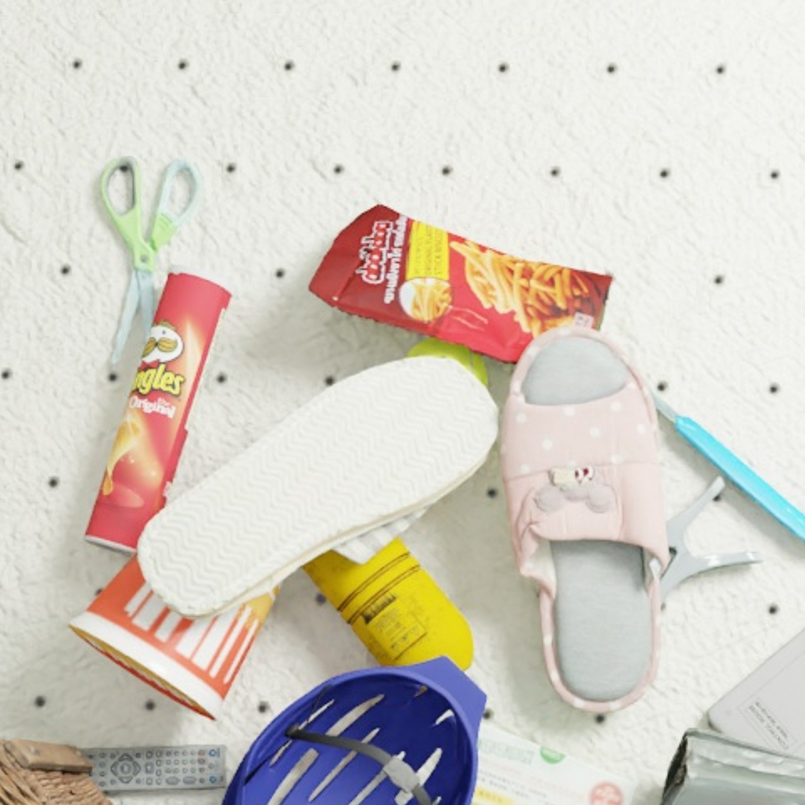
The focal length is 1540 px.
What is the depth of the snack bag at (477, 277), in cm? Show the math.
Edges: (331, 243), (598, 325)
Real size parallel to the image plane ≈ 20.5 cm
Size in the image = √((598 − 331)² + (325 − 243)²) = 279 px
Distance = focal length × real size ÷ size in the image = 1540 × 20.5 ÷ 279 = 113.2 cm
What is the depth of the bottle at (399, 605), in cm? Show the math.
Edges: (303, 567), (471, 664)
Real size parallel to the image plane ≈ 14.0 cm
Size in the image = √((471 − 303)² + (664 − 567)²) = 194 px
Distance = focal length × real size ÷ size in the image = 1540 × 14.0 ÷ 194 = 111.1 cm
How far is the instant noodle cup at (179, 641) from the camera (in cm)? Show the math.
Edges: (106, 585), (246, 659)
Real size parallel to the image plane ≈ 11.3 cm
Size in the image = √((246 − 106)² + (659 − 585)²) = 158 px
Distance = focal length × real size ÷ size in the image = 1540 × 11.3 ÷ 158 = 110.1 cm
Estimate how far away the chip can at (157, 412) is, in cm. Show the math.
Edges: (202, 277), (113, 549)
Real size parallel to the image plane ≈ 21.2 cm
Size in the image = √((202 − 113)² + (549 − 277)²) = 286 px
Distance = focal length × real size ÷ size in the image = 1540 × 21.2 ÷ 286 = 114.2 cm
